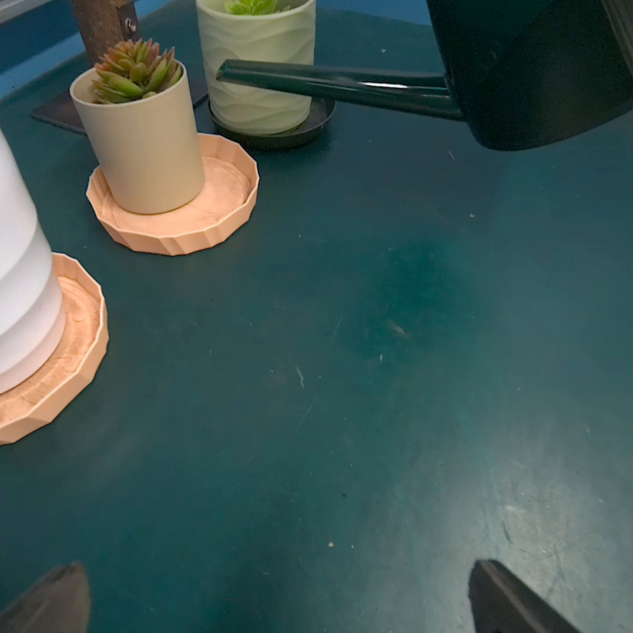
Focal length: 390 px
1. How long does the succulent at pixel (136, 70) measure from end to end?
Approximately 5.6 cm.
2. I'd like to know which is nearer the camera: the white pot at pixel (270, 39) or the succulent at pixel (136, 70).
The succulent.
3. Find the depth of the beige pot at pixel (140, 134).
Approximately 27.6 cm.
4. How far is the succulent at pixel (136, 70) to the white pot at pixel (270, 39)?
Approximately 12.1 cm.
